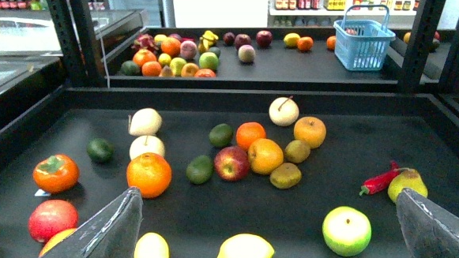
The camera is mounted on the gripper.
- farther one between the pear @ 408,180 and the green apple @ 345,227: the pear
- camera-to-dark green lime @ 199,169 distance: 707mm
- the dark green lime @ 199,169 width: 59mm
- the green apple @ 345,227 real width: 81mm
